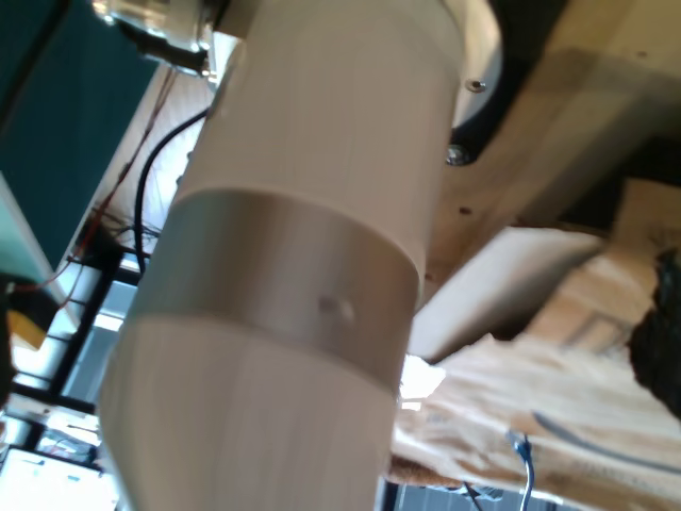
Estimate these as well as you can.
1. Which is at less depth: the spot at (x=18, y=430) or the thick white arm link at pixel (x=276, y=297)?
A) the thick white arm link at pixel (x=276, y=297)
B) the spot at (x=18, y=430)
A
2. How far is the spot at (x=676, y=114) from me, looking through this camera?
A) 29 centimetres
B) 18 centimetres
A
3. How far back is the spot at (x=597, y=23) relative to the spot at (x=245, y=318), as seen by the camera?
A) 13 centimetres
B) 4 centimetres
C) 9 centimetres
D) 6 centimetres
C
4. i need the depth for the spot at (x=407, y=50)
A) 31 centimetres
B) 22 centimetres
B
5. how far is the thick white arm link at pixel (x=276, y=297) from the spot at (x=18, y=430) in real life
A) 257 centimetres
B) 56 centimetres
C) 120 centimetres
A
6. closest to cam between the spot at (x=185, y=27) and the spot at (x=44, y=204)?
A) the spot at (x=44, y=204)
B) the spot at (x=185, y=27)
B
